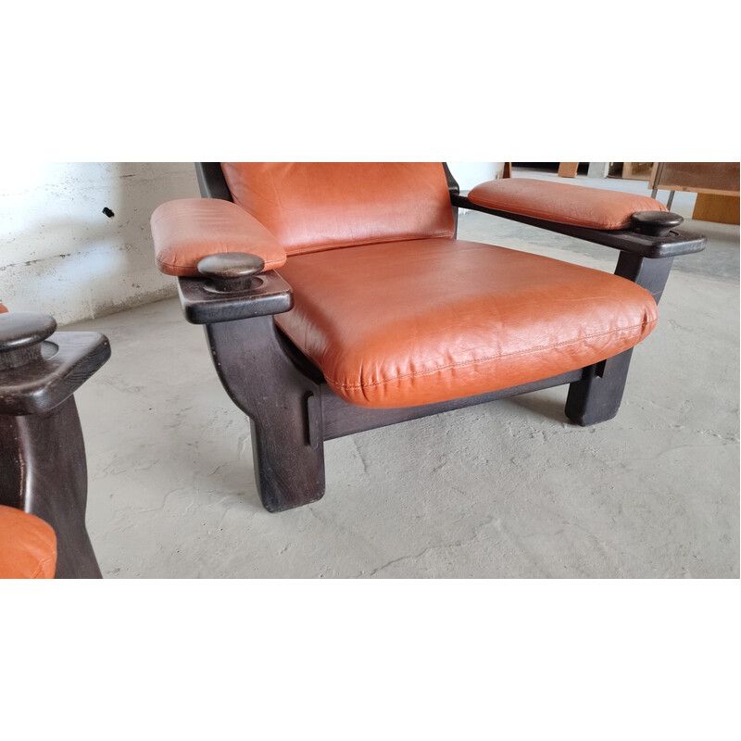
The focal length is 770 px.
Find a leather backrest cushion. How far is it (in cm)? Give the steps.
Location: (344, 201)
Opposite edges: (232, 195), (451, 208)
Size in the image = √((451 − 232)² + (208 − 195)²) = 219 px
Real size ≈ 50.6 cm
Distance = focal length × real size ÷ size in the image = 770 × 50.6 ÷ 219 = 177.9 cm
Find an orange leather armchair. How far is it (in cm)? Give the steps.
Location: (400, 299)
Opposite edges: (185, 307), (659, 292)
Size in the image = √((659 − 185)² + (307 − 292)²) = 474 px
Real size ≈ 84.9 cm
Distance = focal length × real size ÷ size in the image = 770 × 84.9 ÷ 474 = 137.9 cm
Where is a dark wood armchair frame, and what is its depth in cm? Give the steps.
Location: (304, 388)
Opposite edges: (226, 388), (704, 244)
Size in the image = √((704 − 226)² + (388 − 244)²) = 499 px
Real size ≈ 88.5 cm
Distance = focal length × real size ÷ size in the image = 770 × 88.5 ÷ 499 = 136.6 cm
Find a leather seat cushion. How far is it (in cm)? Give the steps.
Location: (453, 320)
Opposite edges: (275, 320), (656, 317)
Size in the image = √((656 − 275)² + (320 − 317)²) = 381 px
Real size ≈ 65.3 cm
Distance = focal length × real size ÷ size in the image = 770 × 65.3 ÷ 381 = 132.0 cm
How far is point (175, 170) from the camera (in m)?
2.422
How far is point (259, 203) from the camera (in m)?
1.688
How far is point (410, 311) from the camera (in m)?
1.262
